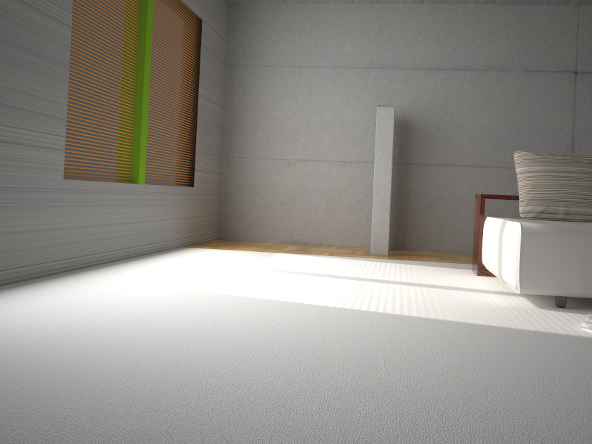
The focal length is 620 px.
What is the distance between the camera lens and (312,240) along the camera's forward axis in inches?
318

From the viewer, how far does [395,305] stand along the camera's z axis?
3.72 meters

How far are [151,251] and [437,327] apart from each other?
3634 millimetres

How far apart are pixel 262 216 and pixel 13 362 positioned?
19.6 ft

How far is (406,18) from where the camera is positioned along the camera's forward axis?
25.5 feet

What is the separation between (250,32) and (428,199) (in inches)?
126

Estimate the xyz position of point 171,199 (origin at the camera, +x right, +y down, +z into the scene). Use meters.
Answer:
(-1.29, -0.24, 6.51)

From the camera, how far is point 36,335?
264cm

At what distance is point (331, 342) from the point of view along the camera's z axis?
8.95ft

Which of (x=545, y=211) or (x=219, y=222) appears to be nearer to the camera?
(x=545, y=211)

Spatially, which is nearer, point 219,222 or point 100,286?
point 100,286

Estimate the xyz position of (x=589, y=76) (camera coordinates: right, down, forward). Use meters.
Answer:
(3.61, -1.79, 7.43)

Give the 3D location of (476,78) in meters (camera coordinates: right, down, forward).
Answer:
(2.27, -1.80, 7.66)

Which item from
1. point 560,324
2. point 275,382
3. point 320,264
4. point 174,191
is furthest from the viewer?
point 174,191

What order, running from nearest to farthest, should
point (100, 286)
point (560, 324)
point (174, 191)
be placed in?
1. point (560, 324)
2. point (100, 286)
3. point (174, 191)

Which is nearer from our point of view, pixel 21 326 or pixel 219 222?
pixel 21 326

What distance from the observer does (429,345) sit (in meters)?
2.74

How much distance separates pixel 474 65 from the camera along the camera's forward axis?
765 centimetres

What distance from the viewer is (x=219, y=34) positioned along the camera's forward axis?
7763mm

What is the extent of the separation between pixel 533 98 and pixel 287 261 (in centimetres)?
393

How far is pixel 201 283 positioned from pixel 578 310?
8.01 feet

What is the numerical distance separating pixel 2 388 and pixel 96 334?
74 cm

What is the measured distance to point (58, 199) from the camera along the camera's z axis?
14.4 feet
